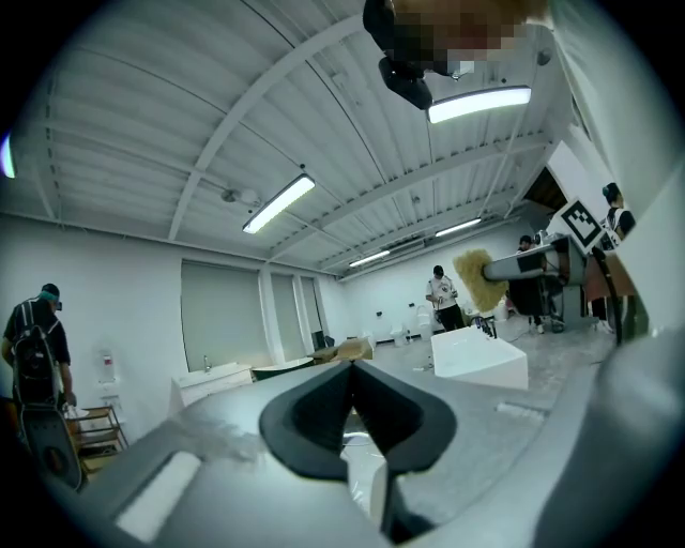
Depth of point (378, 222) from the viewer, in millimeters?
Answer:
3120 mm
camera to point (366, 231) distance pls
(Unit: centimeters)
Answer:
342.5 cm
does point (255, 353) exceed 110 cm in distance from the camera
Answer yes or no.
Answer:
yes
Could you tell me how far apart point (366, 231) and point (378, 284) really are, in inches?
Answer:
76.9 in
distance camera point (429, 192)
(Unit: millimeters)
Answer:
2424 mm
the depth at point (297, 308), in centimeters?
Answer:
392.0 cm
